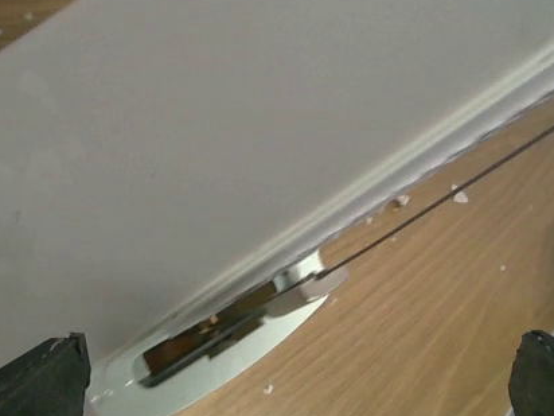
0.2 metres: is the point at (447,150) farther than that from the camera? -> no
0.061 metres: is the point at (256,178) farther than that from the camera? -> yes
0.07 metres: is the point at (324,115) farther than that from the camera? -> yes
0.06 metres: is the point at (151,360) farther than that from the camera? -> yes
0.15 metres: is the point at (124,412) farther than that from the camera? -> no
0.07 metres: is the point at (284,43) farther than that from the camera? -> yes
